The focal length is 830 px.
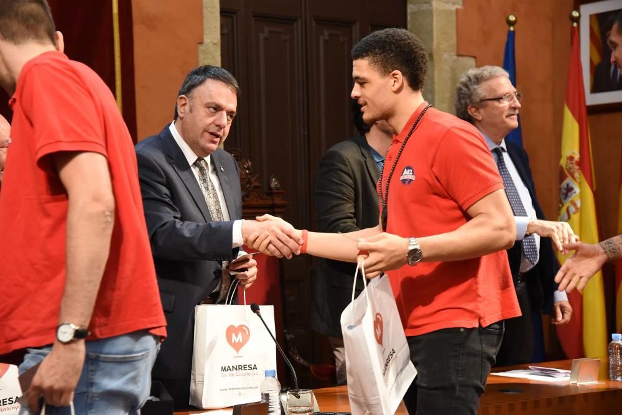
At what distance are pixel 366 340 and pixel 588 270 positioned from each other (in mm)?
1243

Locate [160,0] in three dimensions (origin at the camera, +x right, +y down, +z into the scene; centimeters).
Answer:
(-70, -96, 386)

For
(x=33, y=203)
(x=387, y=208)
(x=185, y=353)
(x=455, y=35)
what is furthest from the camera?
(x=455, y=35)

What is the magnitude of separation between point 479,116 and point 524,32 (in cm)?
172

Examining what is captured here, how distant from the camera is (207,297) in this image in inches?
119

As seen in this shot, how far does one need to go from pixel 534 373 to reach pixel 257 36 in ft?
7.42

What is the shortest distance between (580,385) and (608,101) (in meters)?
2.58

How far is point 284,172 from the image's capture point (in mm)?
4531

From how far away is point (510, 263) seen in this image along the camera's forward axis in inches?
135

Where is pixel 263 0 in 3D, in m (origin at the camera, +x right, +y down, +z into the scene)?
(-0.26, -1.11, 4.47)

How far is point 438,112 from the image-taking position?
2102 mm

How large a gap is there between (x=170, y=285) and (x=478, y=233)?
1.21 meters

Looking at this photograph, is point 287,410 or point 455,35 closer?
point 287,410

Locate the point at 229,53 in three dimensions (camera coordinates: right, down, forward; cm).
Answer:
(-43, -80, 435)

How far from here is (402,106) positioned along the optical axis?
2.12m

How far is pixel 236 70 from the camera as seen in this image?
14.3 ft

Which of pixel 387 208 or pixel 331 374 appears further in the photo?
pixel 331 374

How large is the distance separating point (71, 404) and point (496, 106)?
2.69 metres

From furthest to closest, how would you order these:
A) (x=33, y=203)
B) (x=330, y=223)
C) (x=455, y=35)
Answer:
1. (x=455, y=35)
2. (x=330, y=223)
3. (x=33, y=203)

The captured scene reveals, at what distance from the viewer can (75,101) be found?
1.47 m

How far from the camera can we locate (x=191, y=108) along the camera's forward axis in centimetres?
296

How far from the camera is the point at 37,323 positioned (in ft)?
4.78

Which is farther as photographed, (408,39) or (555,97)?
(555,97)
